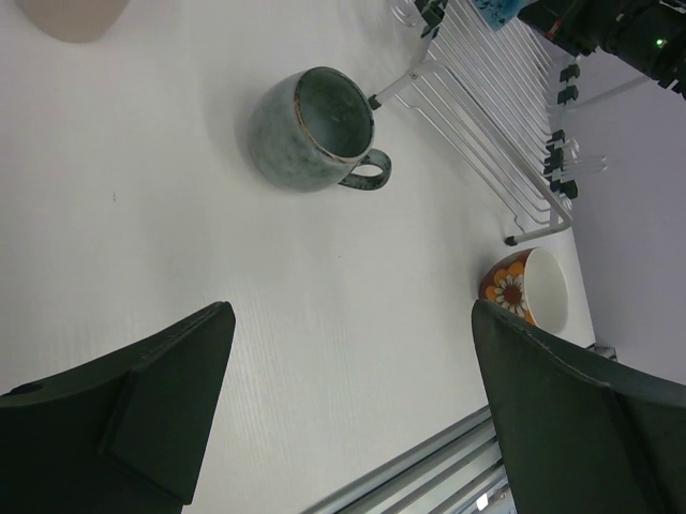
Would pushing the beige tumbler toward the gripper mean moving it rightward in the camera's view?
yes

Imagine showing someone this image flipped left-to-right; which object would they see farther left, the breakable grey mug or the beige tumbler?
the breakable grey mug

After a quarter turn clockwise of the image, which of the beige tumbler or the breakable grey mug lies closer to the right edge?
the beige tumbler

